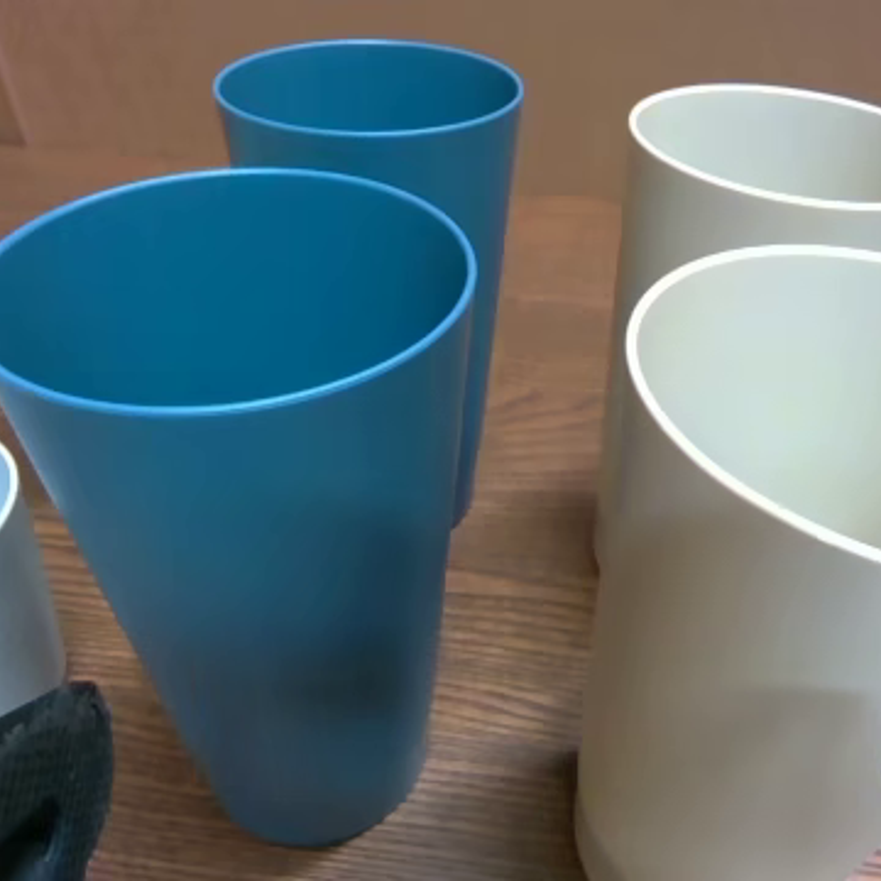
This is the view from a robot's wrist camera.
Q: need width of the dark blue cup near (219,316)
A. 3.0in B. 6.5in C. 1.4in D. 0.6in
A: A
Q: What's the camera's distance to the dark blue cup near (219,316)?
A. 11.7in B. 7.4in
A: B
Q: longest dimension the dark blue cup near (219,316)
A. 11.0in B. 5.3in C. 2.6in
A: B
